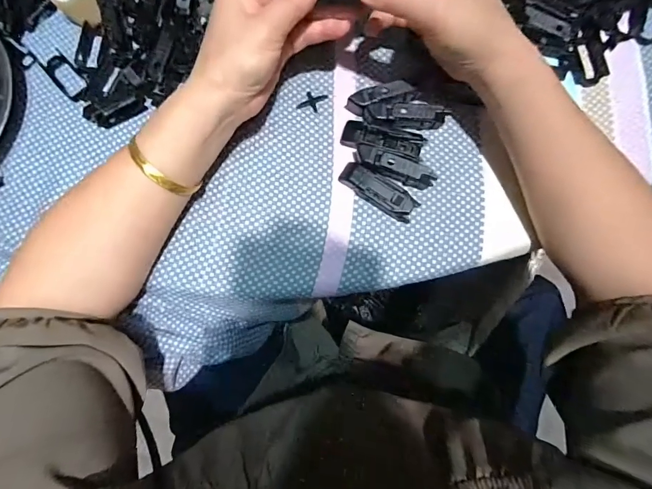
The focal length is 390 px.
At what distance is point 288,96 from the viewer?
0.335m

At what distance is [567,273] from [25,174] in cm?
46.9

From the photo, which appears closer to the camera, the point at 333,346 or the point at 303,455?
the point at 303,455

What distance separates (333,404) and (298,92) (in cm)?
27.1

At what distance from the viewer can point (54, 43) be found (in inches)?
13.67

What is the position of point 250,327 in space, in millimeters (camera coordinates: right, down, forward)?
(-73, 80, 377)

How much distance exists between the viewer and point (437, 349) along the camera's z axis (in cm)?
53.9

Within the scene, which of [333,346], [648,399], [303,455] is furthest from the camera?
[333,346]

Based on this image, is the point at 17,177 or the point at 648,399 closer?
the point at 648,399

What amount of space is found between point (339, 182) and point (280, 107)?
0.085 m

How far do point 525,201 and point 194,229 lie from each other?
0.263 metres

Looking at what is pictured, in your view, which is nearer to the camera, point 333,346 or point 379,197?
point 379,197

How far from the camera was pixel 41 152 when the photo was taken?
1.175 feet

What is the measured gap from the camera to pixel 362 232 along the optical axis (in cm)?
31.4

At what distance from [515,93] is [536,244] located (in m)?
0.120

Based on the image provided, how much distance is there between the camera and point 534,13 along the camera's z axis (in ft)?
1.053

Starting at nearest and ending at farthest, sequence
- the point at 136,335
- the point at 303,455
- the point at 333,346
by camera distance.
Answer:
the point at 303,455, the point at 136,335, the point at 333,346

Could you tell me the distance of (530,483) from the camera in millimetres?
224

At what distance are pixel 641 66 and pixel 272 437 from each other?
0.430 metres

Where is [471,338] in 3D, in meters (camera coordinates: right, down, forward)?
(0.202, 0.130, 0.538)

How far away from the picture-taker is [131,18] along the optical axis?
325 millimetres

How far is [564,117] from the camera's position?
26.2cm

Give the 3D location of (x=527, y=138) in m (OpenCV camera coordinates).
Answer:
(0.139, -0.073, 0.268)
